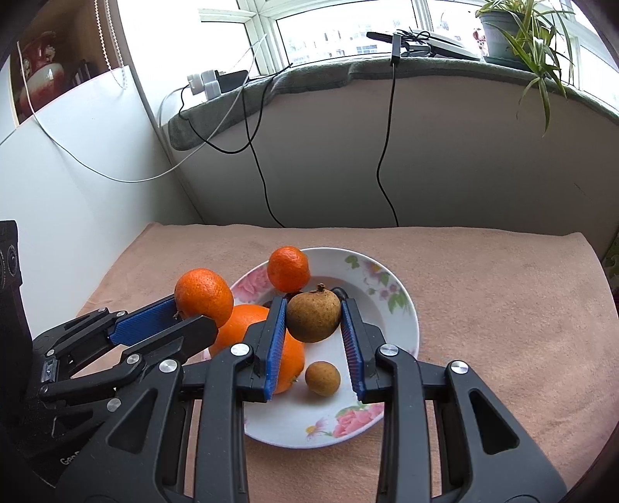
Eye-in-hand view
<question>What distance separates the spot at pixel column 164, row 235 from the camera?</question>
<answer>41.5 centimeters.</answer>
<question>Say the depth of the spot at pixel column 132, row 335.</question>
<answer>10.7 centimeters.</answer>
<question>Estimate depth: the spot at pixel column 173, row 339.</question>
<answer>9.4 centimeters.</answer>
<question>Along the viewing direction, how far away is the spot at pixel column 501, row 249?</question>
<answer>20.7 centimeters.</answer>
